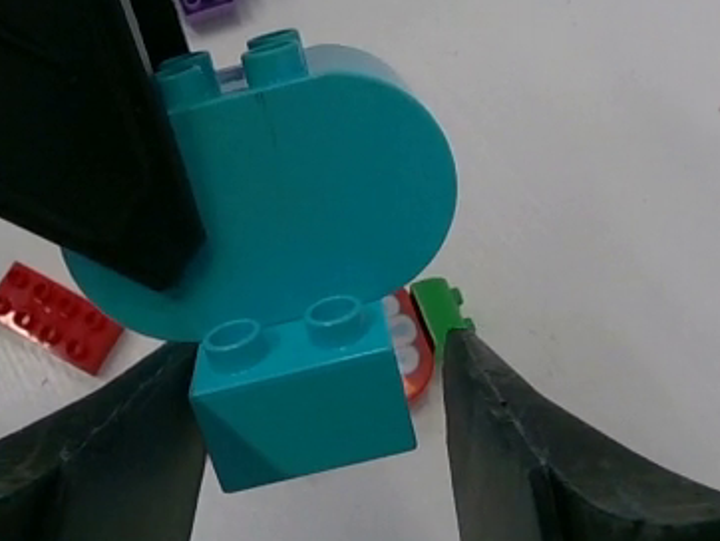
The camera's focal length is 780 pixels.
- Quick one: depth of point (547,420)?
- 9.7 cm.
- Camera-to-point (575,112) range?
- 42.9 cm.
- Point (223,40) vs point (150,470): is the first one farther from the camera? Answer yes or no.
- Yes.
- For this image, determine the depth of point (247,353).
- 11.4 cm.
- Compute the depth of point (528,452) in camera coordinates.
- 8.6 cm.
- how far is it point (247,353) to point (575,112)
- 35.7 cm.
